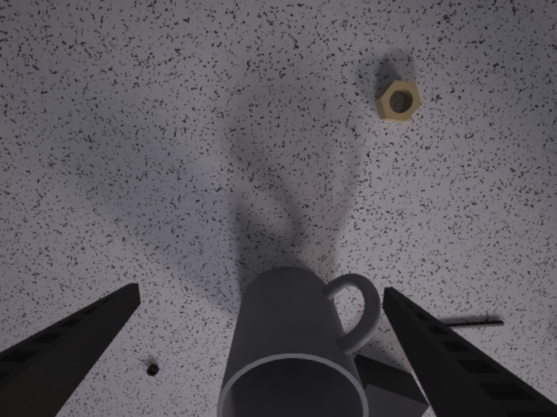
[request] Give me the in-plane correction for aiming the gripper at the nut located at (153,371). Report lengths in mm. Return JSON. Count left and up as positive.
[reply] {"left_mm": 118, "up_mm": -157}
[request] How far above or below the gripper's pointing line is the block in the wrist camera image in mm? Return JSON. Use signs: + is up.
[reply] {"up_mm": -145}
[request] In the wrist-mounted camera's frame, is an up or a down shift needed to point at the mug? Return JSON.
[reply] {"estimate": "down"}
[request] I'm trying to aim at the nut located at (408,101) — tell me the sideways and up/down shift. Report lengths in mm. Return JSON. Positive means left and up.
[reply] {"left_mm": -100, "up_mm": 92}
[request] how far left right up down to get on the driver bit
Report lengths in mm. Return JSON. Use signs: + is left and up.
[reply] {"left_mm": -186, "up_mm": -100}
